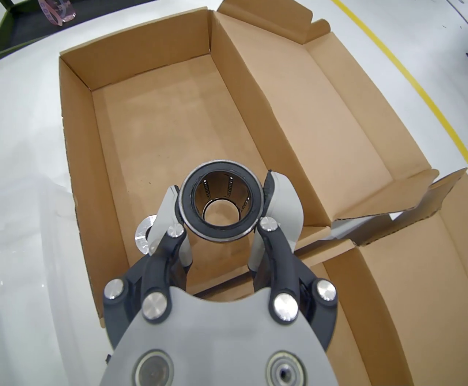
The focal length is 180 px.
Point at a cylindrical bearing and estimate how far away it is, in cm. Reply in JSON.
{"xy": [188, 205], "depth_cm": 10.6}
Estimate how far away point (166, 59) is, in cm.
26.6
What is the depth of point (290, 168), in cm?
18.3
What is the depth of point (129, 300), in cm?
6.7
